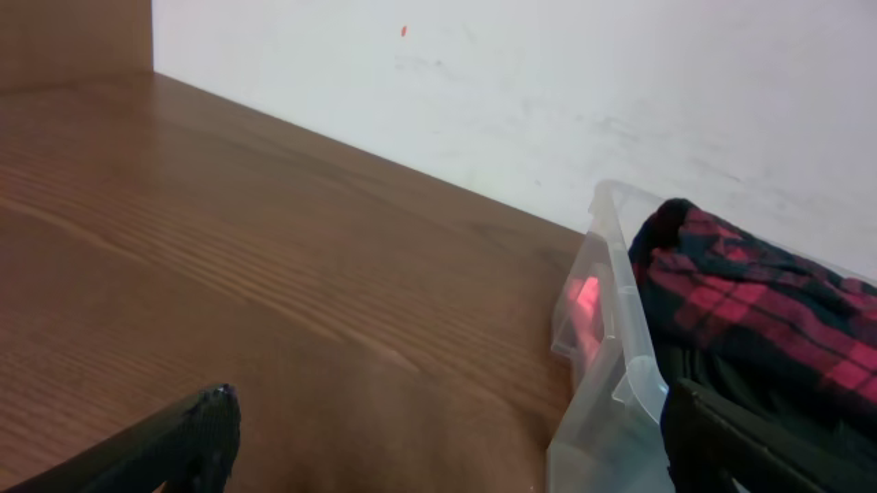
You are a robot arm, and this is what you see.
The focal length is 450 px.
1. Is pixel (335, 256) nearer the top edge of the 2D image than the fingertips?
Yes
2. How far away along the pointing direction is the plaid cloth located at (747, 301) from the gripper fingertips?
Approximately 147mm
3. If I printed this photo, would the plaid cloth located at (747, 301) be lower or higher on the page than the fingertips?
Higher
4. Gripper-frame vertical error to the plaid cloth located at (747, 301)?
69mm down
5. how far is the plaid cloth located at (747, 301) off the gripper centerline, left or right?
178mm right
